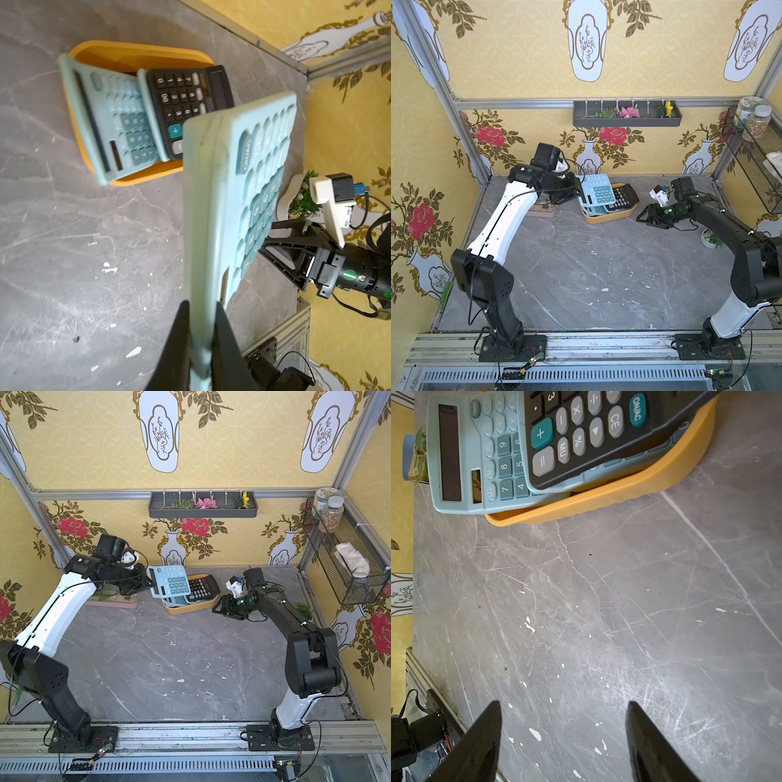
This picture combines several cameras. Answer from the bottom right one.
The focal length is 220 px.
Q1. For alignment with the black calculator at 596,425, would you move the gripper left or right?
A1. right

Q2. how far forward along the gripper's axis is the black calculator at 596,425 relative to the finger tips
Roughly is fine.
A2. 12 centimetres

